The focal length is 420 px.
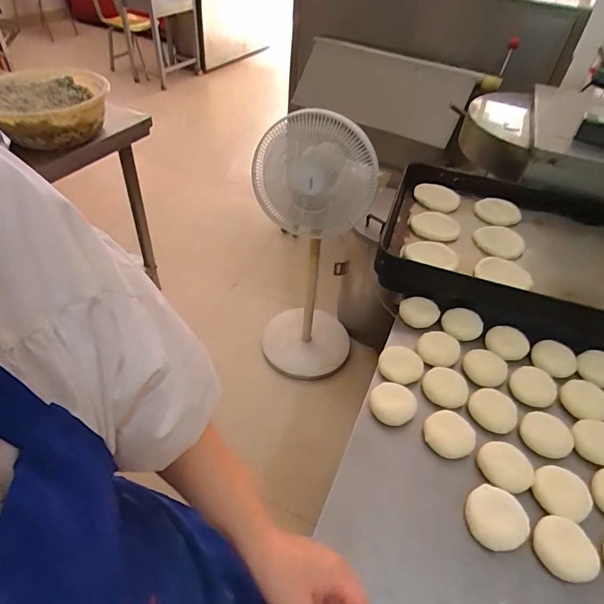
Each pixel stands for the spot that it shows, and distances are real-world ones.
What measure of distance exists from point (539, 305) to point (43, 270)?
28.56 inches

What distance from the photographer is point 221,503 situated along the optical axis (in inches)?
15.86

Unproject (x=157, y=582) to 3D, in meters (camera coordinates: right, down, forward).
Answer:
(-0.130, 0.252, 0.377)

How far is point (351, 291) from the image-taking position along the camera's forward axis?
167.4 cm

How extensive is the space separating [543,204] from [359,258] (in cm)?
63.2

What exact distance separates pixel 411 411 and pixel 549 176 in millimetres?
729

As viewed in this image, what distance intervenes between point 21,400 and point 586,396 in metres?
0.738

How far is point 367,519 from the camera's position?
50.9 centimetres

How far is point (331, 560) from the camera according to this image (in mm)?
411

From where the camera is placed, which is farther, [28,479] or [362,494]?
[362,494]

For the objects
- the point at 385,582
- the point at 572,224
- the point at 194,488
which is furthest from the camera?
the point at 572,224

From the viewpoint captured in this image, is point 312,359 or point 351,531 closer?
point 351,531

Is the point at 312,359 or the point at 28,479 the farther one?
the point at 312,359

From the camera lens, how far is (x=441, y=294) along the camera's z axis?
2.518ft

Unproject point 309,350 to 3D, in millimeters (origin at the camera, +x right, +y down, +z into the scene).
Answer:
(31, 205, 1786)

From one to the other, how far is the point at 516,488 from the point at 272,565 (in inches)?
13.51

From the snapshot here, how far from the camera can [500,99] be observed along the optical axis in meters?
1.556

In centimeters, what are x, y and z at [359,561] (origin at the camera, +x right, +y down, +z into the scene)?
(6.5, 29.1, 47.1)

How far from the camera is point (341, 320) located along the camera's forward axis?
178.4 centimetres

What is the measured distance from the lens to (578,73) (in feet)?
6.458

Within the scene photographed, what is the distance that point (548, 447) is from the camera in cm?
59.9

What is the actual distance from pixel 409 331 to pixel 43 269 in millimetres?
632

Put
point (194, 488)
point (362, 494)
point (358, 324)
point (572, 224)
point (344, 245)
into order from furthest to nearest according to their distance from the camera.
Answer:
point (358, 324) > point (344, 245) > point (572, 224) > point (362, 494) > point (194, 488)
